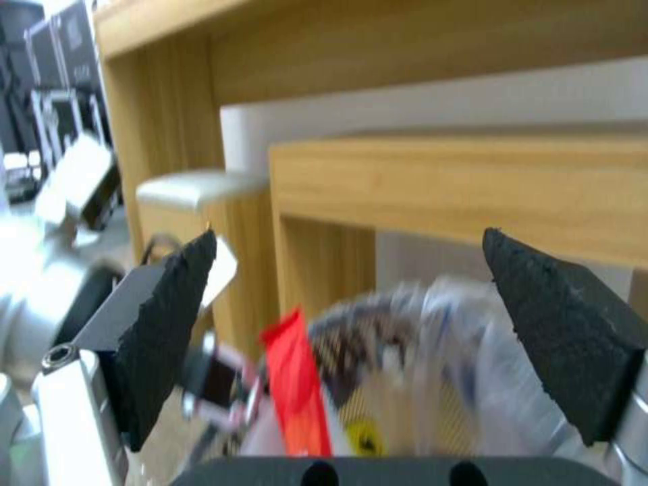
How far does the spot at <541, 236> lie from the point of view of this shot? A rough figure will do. About 0.35 metres
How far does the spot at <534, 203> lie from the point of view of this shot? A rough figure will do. About 0.35 metres
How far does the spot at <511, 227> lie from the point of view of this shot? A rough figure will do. About 0.37 metres
